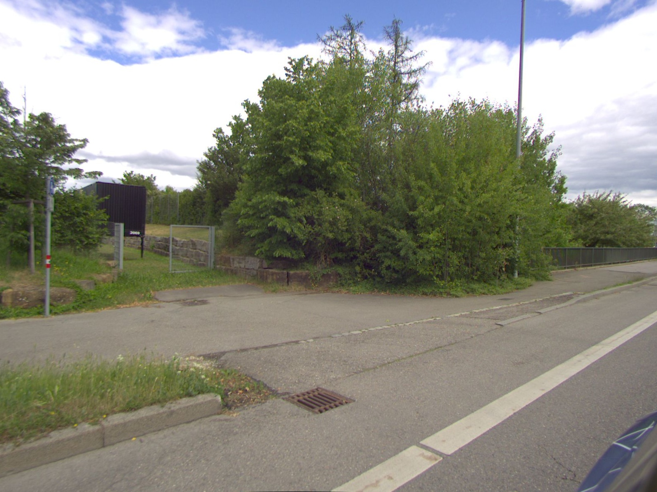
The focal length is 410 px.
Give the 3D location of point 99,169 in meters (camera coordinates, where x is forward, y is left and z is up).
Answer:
(10.71, 6.25, 2.00)

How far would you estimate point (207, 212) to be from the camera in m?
33.0

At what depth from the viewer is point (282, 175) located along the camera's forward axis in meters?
15.3

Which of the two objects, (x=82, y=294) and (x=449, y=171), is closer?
(x=82, y=294)

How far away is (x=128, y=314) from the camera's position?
8.69m

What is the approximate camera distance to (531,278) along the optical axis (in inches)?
565

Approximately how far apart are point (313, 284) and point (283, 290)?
47.3 inches

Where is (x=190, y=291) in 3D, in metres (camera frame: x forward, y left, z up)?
(12.05, 4.18, -1.32)

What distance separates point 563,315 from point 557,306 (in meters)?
1.07

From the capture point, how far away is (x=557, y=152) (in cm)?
1801

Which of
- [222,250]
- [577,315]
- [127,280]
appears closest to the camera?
[577,315]

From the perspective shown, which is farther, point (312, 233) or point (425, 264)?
point (312, 233)

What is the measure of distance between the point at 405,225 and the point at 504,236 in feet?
11.0

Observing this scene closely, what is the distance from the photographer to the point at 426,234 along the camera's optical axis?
12.4 meters

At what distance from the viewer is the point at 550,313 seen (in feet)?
29.7

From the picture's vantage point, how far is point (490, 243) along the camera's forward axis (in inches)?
522

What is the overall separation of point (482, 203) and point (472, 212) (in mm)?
1360

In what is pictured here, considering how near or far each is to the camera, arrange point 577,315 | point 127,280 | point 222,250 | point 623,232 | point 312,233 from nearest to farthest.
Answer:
point 577,315, point 127,280, point 312,233, point 222,250, point 623,232

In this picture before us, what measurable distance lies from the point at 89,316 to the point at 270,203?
6.80 m

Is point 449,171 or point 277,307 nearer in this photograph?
point 277,307

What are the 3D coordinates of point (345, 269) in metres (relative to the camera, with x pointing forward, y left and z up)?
(14.54, -0.59, -0.81)

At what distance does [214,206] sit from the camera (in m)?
31.5

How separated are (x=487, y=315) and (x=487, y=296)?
361 centimetres
